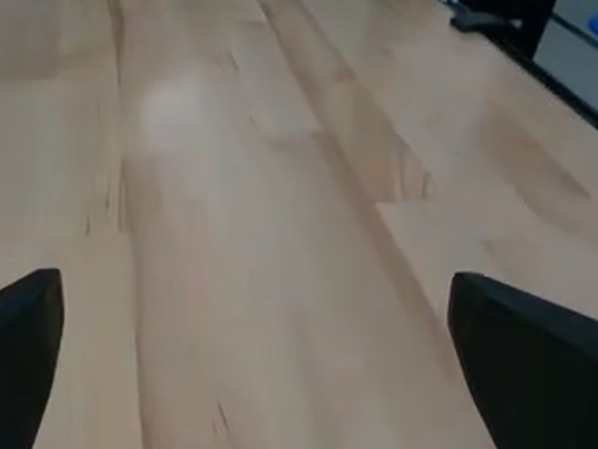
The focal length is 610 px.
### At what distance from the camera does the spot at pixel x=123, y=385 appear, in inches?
9.5 inches.

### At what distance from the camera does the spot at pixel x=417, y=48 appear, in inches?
21.6 inches.

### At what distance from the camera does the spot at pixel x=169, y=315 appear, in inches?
10.7 inches.

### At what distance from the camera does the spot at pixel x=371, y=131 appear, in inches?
16.7 inches.

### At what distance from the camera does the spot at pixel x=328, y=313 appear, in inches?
11.4 inches.

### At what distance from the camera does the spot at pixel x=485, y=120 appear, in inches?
18.0 inches.

